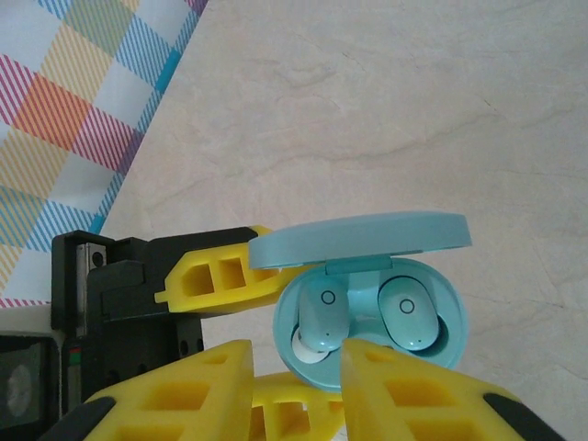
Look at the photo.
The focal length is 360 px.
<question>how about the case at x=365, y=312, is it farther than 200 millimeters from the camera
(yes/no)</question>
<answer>no</answer>
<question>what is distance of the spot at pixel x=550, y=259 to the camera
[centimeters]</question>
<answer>Maybe 29.8 centimeters.</answer>
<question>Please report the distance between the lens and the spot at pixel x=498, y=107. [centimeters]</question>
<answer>Somewhere near 35.1 centimeters.</answer>
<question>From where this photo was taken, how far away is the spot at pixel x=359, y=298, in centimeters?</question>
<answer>Estimated at 10.4 centimeters.</answer>
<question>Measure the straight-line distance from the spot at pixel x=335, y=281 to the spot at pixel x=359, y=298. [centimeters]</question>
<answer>Roughly 0.8 centimeters in a straight line.</answer>
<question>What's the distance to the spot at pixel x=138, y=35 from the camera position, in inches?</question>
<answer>24.9 inches, roughly.</answer>
